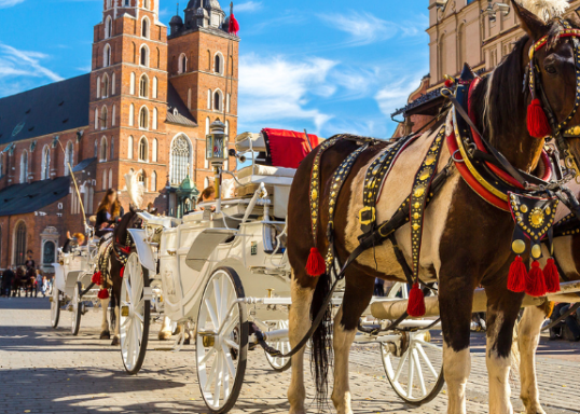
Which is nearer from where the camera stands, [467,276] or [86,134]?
[467,276]

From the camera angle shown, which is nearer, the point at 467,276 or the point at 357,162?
the point at 467,276

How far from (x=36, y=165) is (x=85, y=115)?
8.82 metres

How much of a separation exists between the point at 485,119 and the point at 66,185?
71899 mm

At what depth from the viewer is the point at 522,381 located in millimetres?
5668

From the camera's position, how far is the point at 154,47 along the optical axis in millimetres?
74449

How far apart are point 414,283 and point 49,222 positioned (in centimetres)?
6859

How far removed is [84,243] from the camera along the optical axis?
53.0 ft

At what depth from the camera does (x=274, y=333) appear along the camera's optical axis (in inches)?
247

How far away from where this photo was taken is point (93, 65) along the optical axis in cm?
7541

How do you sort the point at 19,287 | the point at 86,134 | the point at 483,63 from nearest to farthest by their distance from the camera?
the point at 483,63
the point at 19,287
the point at 86,134

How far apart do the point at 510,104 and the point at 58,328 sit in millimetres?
14467

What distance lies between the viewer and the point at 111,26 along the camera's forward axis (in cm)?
7446

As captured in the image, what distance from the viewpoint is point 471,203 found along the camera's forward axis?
3.85 metres

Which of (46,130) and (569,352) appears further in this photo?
(46,130)

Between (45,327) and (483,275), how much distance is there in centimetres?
1485

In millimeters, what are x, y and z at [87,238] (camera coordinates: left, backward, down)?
(3614, -14060, 556)

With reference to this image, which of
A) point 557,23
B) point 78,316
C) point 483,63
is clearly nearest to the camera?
point 557,23

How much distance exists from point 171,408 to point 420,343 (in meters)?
2.26

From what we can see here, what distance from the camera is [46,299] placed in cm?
3972

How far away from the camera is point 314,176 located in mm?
5589

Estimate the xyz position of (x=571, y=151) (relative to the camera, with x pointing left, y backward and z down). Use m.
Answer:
(-1.29, -3.37, -0.25)

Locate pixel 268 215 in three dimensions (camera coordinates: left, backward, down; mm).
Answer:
(190, -7113, 71)
